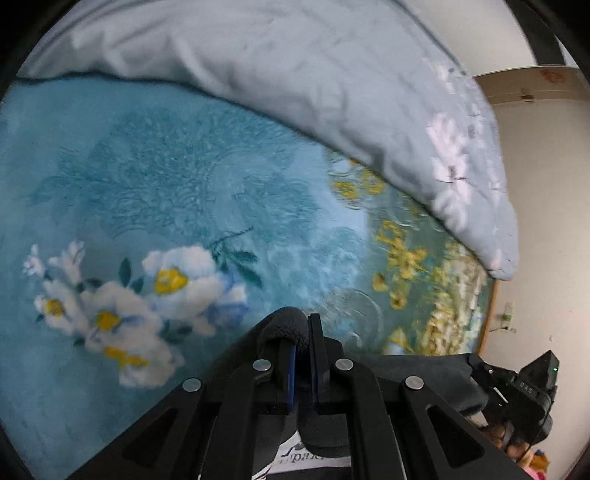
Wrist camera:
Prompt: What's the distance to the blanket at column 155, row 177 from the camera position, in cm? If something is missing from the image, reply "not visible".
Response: 17.4 cm

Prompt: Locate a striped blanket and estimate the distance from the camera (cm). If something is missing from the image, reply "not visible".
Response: not visible

